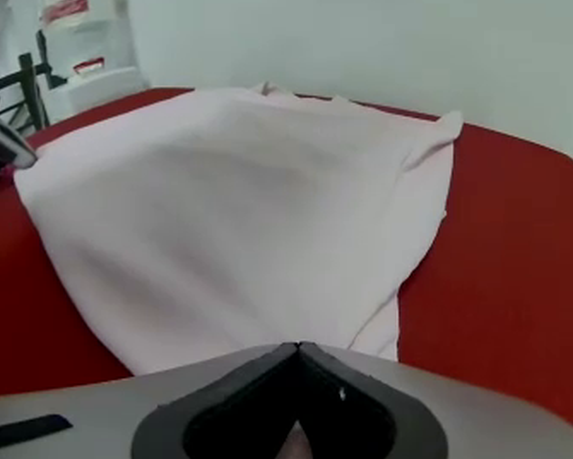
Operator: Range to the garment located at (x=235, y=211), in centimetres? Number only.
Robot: 16.7
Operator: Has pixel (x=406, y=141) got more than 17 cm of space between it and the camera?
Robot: Yes
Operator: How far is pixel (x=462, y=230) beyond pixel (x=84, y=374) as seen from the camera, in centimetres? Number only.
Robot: 7.5
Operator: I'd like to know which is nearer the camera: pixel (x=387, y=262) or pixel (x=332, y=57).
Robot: pixel (x=387, y=262)
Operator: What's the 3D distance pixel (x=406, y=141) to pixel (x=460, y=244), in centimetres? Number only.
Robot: 16.5
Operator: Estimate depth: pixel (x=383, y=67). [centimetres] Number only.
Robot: 43.3
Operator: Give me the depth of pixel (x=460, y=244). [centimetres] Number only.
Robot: 16.2
